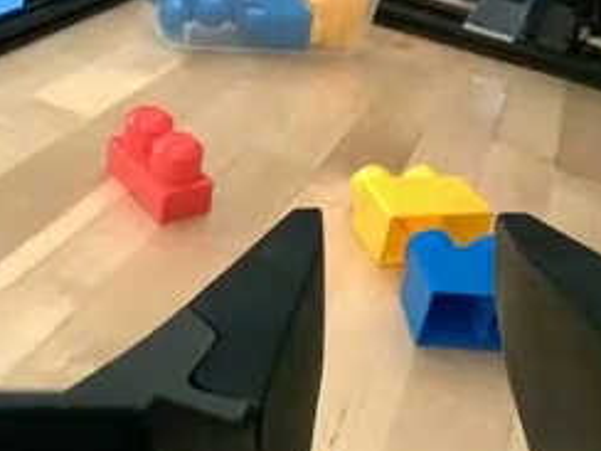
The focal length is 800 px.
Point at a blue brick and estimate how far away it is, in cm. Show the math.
Location: (449, 274)
Edge pixels: (450, 237), (450, 346)
Size in pixels = 346 - 237 = 109 px
Actual size: about 5.1 cm
Depth = focal length * actual size / size in pixels = 800 * 5.1 / 109 = 37.4 cm
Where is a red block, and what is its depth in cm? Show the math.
Location: (153, 154)
Edge pixels: (123, 127), (207, 210)
Size in pixels = sqrt((207 - 123)^2 + (210 - 127)^2) = 118 px
Actual size: about 6.6 cm
Depth = focal length * actual size / size in pixels = 800 * 6.6 / 118 = 44.7 cm
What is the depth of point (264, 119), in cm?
55.0
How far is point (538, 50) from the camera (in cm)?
75.1
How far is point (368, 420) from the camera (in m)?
0.321
